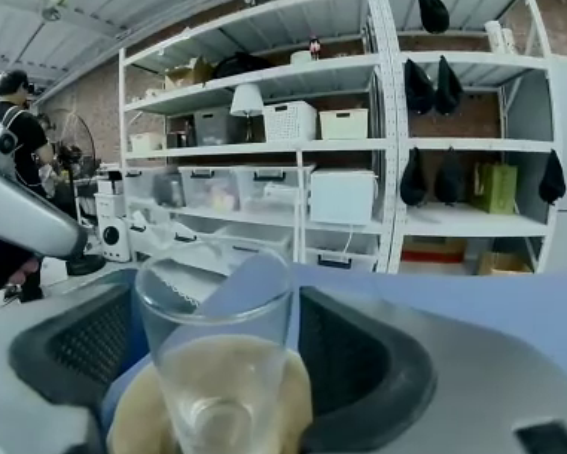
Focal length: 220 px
**Question:** Distance of the spot at pixel (51, 52) from the lens? (in feet)
**Answer:** 4.9

**Question:** Tell me how far it is between the spot at pixel (201, 118) and the spot at pixel (125, 273). (in feet)
**Answer:** 4.3

**Question:** What's the depth of the spot at pixel (79, 85) in this frame? (in feet)
**Answer:** 6.8

**Question:** What's the z-distance of the spot at pixel (164, 32) from the camera? (in feet)
**Answer:** 5.3

**Question:** Distance, the spot at pixel (51, 52) to the spot at pixel (164, 32)? (in feet)
**Answer:** 7.3

**Question:** Find the depth of the spot at pixel (262, 168). (in feet)
**Answer:** 3.7

